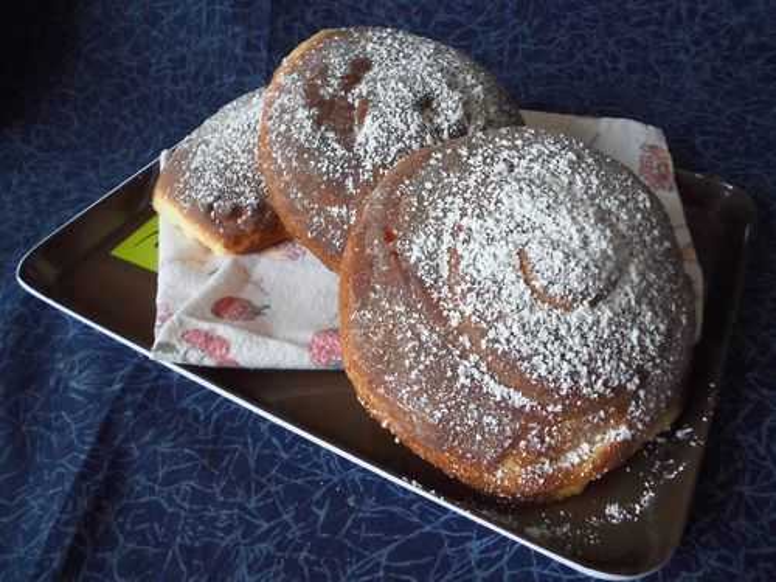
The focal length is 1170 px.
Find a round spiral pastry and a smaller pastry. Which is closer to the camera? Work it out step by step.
Round spiral pastry: at (517, 311), depth ≈ 32.1 cm
Smaller pastry: at (363, 121), depth ≈ 36.8 cm
Comparison: 32.1 < 36.8
Closer: round spiral pastry
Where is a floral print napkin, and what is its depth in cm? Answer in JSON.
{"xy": [306, 289], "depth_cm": 37.5}
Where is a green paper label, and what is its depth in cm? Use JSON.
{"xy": [140, 245], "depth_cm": 40.9}
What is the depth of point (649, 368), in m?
0.33
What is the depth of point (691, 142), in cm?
47.6
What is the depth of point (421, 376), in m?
0.32
